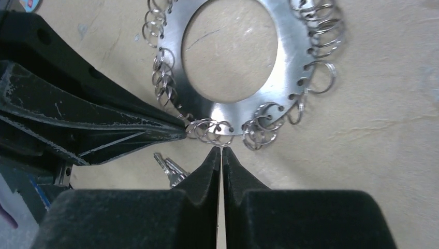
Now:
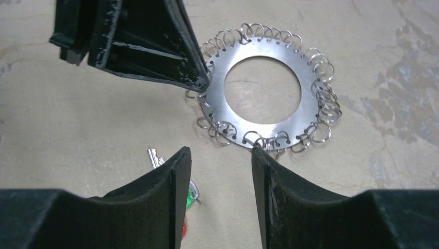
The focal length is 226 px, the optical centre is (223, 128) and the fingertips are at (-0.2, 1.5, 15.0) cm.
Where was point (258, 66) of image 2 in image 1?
[213, 5]
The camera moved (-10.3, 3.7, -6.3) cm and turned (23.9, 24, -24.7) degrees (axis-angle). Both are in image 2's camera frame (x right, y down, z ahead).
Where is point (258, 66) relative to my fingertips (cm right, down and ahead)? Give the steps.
Match in image 1: (213, 5)
Lens distortion: small
Without the rotation = (213, 5) rotated by (-23.9, -24, 24.7) degrees = (152, 91)
Disparity in x = 152 - 258 = -106 px
Pixels from centre = 152 - 223 = -71 px
Depth = (focal length * move right - pixels from centre * move ahead) / disparity = (226 * (-10.3) - (-71) * (-6.3)) / (-106) = (-2327.8 - 447.3) / (-106) = -2775.1 / (-106) = 26.2 cm
Right of the camera = (x - centre x) * depth / focal length = (258 - 223) * 26.2 / 226 = 4.1 cm
Down from the camera = (y - centre y) * depth / focal length = (66 - 128) * 26.2 / 226 = -7.2 cm
From the fingertips = (right, down, depth) - fingertips = (4.1, -7.2, 26.2) - (-0.2, 1.5, 15.0) = (4.3, -8.7, 11.2) cm
Between the fingers? no
